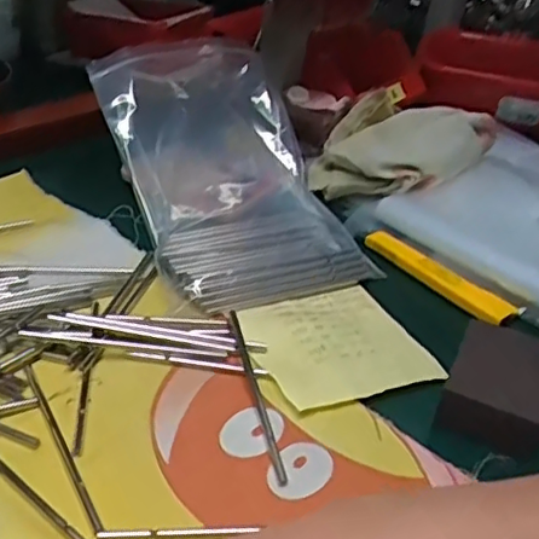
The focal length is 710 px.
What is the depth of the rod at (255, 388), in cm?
39.0
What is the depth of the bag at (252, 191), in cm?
52.7
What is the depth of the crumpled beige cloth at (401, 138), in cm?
57.4
